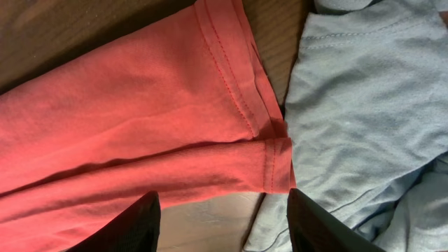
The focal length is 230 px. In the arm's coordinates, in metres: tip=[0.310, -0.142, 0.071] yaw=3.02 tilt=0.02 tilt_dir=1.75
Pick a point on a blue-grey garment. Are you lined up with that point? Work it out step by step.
Blue-grey garment: at (367, 98)
Going straight down, the gripper lands at: (221, 131)
Error right in the image ~ 0.097 m
Error up in the image ~ 0.024 m
Image right, in the arm's axes = (cos(yaw), sin(yaw)) = (cos(3.02), sin(3.02)) = (-0.993, 0.121)
Image up, in the arm's axes = (-sin(yaw), cos(yaw)) = (-0.121, -0.993)
Move = error right * image right + error up * image up = 0.097 * (-0.993, 0.121) + 0.024 * (-0.121, -0.993) = (-0.099, -0.012) m
Target = tip + move = (0.310, -0.142) + (-0.099, -0.012) = (0.211, -0.154) m
Length of the move = sqrt((-0.099)**2 + (-0.012)**2) = 0.100 m
Lined up (within 0.02 m)? 0.100 >= 0.02, so no
